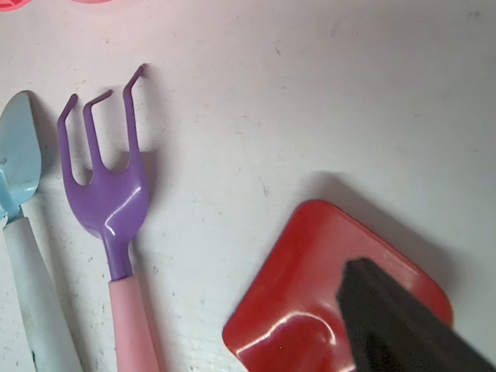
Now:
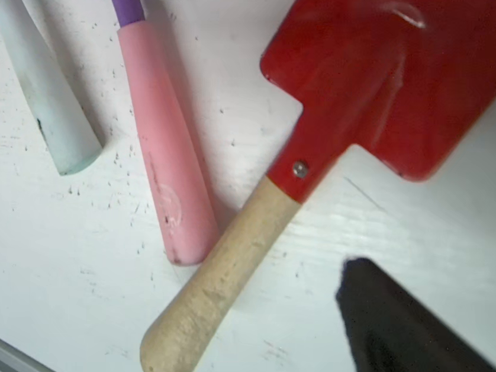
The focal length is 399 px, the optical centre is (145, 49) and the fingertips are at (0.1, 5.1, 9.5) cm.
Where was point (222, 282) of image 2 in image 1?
out of view
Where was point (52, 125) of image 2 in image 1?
[45, 360]
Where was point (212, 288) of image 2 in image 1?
out of view
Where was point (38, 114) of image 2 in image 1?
[33, 346]
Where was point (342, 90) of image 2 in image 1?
out of view
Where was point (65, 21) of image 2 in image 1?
[66, 247]
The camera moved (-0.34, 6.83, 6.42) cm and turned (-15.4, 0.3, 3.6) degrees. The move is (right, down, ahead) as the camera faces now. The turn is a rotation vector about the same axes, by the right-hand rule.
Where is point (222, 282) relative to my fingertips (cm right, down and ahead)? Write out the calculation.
In image 1: out of view, so can't triangulate
Depth by eye ~ 15.3 cm
Right of the camera ~ 2.9 cm
Down from the camera ~ 8.3 cm
From the fingertips = (right, down, depth) - fingertips = (2.9, 8.3, 15.3) - (0.1, 5.1, 9.5) = (2.8, 3.2, 5.8) cm
Between the fingers? no
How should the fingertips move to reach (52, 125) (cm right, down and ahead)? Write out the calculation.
In image 1: (45, 360)
Lens distortion: small, but non-square pixels can throw off triangulation
Depth by eye ~ 20.6 cm
Right of the camera ~ -4.8 cm
Down from the camera ~ 3.6 cm
From the fingertips = (right, down, depth) - fingertips = (-4.8, 3.6, 20.6) - (0.1, 5.1, 9.5) = (-4.9, -1.5, 11.1) cm
Between the fingers? no
